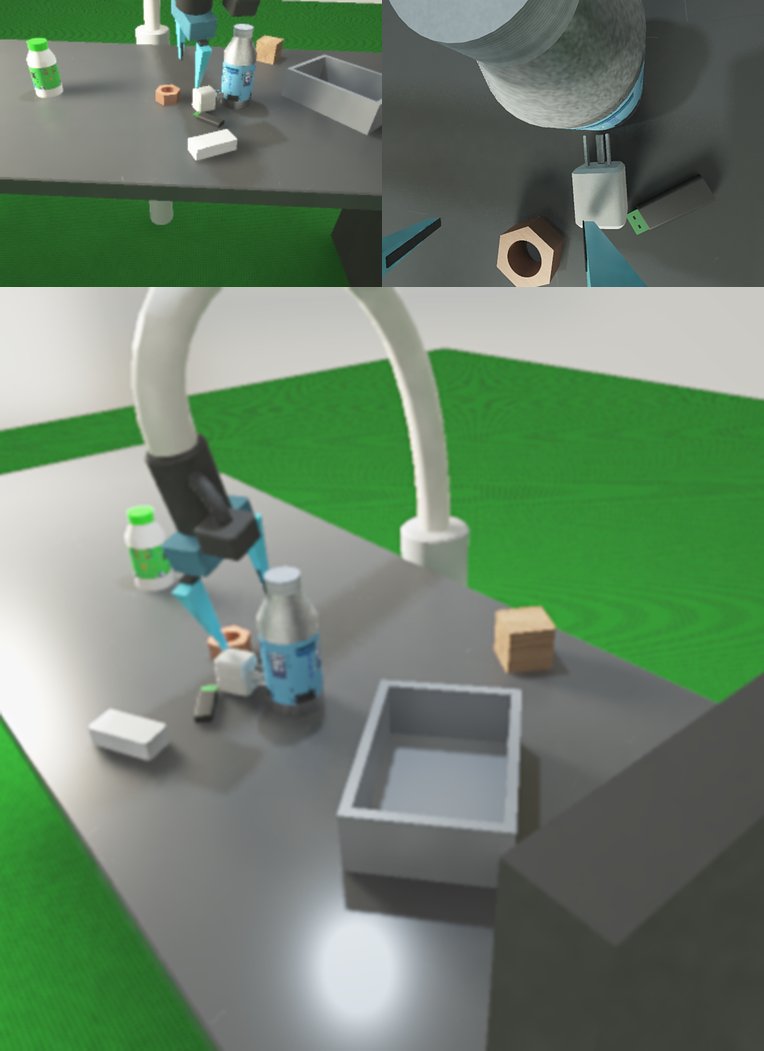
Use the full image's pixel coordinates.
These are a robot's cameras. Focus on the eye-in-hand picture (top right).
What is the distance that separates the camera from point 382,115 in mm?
212

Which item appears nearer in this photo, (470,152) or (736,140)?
(736,140)

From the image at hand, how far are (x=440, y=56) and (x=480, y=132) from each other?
2.78 inches

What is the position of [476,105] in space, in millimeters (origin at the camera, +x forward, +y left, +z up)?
(187, 74, 30)

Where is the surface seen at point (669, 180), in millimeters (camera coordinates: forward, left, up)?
(152, -60, -23)

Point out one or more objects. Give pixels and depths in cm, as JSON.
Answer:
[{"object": "bottle", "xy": [560, 74], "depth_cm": 5.4}, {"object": "nut", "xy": [522, 263], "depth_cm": 17.1}, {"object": "charger", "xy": [600, 188], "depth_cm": 12.6}]

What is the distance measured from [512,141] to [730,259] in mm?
160

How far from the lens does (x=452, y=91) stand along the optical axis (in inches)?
7.56

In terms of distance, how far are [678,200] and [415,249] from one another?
0.714 ft

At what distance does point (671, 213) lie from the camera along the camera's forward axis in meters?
0.144

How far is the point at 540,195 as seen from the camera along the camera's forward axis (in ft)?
0.577

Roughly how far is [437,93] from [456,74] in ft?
0.076

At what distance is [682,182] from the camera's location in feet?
0.479

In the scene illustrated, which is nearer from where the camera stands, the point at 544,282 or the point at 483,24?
the point at 483,24

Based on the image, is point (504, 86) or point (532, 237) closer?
point (504, 86)

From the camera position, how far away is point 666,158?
0.152 m

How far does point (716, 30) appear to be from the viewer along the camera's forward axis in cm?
14.1

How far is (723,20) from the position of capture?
14.0 centimetres
